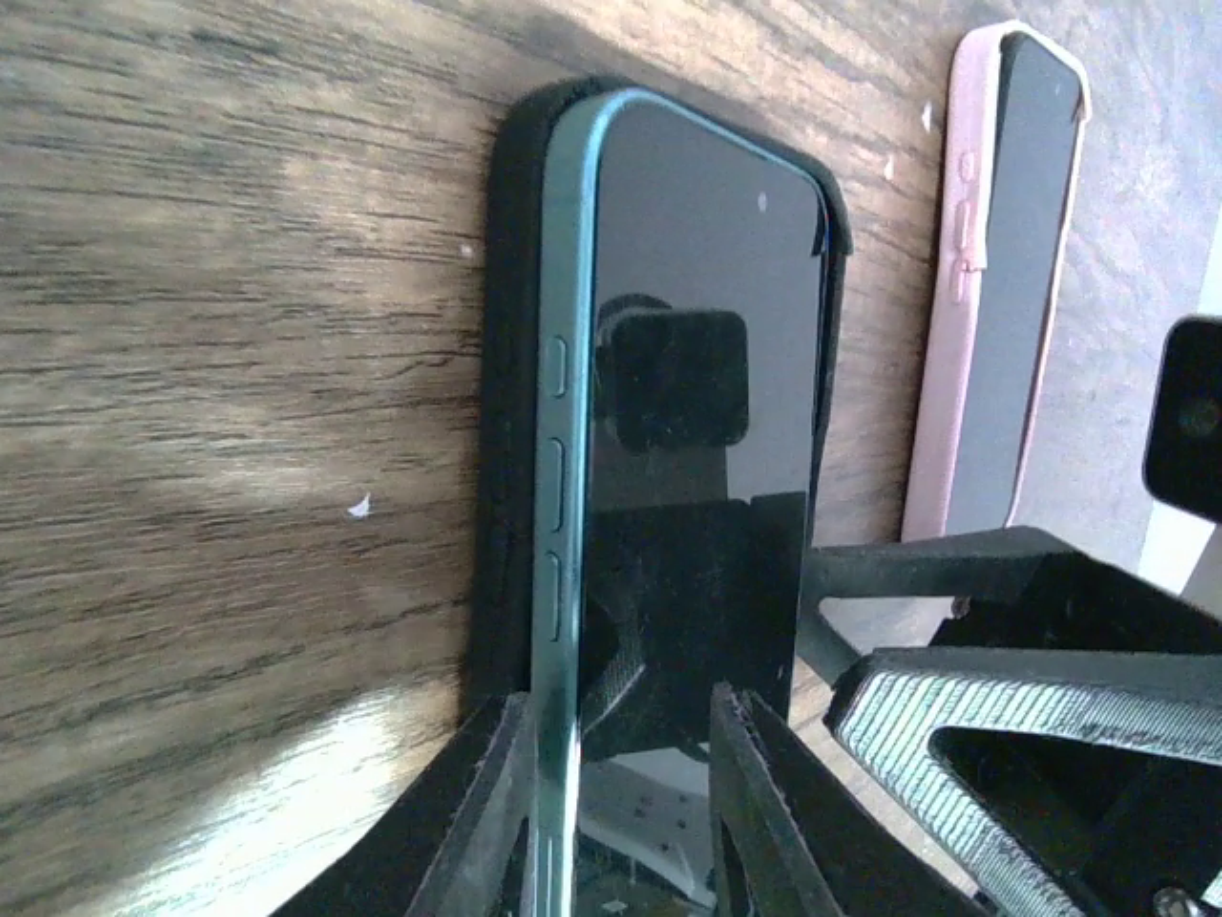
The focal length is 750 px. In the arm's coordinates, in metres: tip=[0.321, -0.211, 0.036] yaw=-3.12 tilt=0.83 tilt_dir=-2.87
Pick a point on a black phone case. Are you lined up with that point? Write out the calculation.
Black phone case: pixel (499, 640)
Spot straight below the gripper: (565, 705)
Gap right in the image ≈ -0.003 m
Gap up in the image ≈ 0.007 m
Image right, in the arm's axes = (cos(yaw), sin(yaw)) = (cos(-3.12), sin(-3.12)) = (-1.000, -0.022)
Image up, in the arm's axes = (-sin(yaw), cos(yaw)) = (0.022, -1.000)
Move = gap right × image right + gap up × image up = -0.003 × (-1.000, -0.022) + 0.007 × (0.022, -1.000) = (0.003, -0.007) m
Target = tip + move = (0.321, -0.211) + (0.003, -0.007) = (0.324, -0.218) m
Length of the move = √(0.003² + (-0.007)²) = 0.008 m
Lined up (within 0.02 m)? 0.008 < 0.02, so yes
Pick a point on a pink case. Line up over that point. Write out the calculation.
Pink case: pixel (978, 56)
Spot straight below the gripper: (565, 705)
Gap right in the image ≈ 0.148 m
Gap up in the image ≈ 0.109 m
Image right, in the arm's axes = (cos(yaw), sin(yaw)) = (cos(-3.12), sin(-3.12)) = (-1.000, -0.022)
Image up, in the arm's axes = (-sin(yaw), cos(yaw)) = (0.022, -1.000)
Move = gap right × image right + gap up × image up = 0.148 × (-1.000, -0.022) + 0.109 × (0.022, -1.000) = (-0.146, -0.112) m
Target = tip + move = (0.321, -0.211) + (-0.146, -0.112) = (0.175, -0.323) m
Length of the move = √((-0.146)² + (-0.112)²) = 0.184 m
Lined up before moving (within 0.02 m)? 0.184 ≥ 0.02, so no
